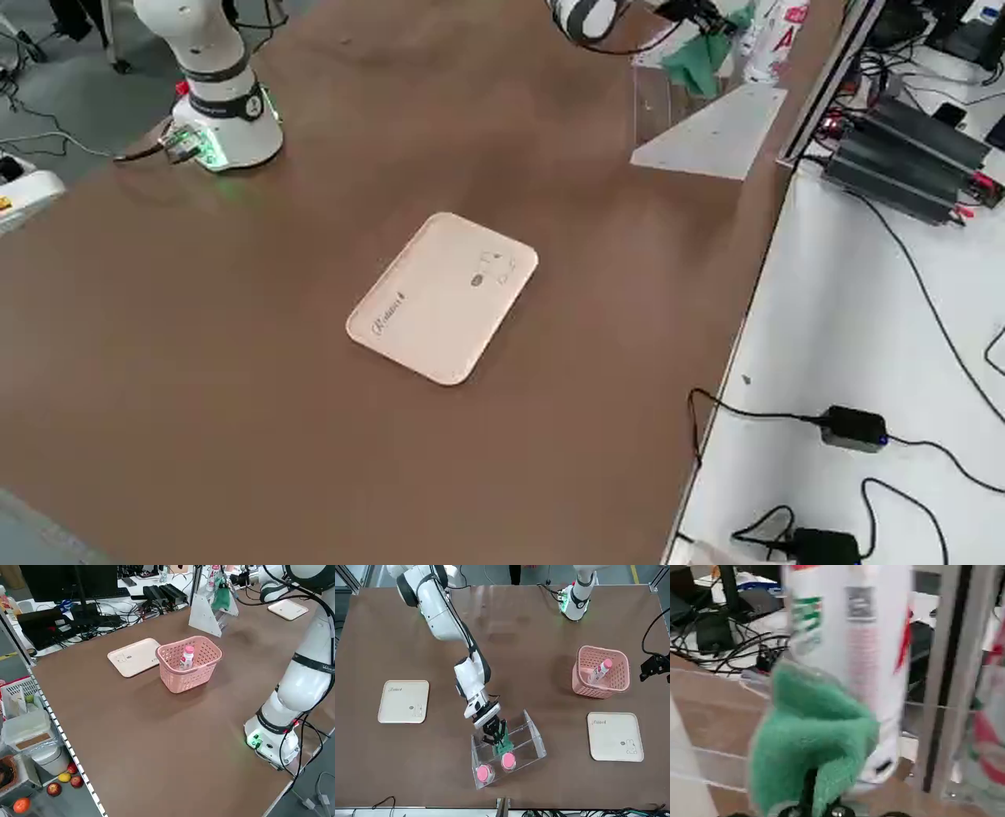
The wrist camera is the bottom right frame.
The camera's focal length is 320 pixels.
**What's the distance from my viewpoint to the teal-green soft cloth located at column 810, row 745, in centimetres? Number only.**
14.6

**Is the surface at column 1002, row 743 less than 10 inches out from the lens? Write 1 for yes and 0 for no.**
1

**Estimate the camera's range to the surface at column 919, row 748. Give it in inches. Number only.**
14.2

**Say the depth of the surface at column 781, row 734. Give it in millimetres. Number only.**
148

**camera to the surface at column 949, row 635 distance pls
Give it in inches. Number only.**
10.7

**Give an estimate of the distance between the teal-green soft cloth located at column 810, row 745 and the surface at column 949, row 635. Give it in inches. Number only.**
7.2

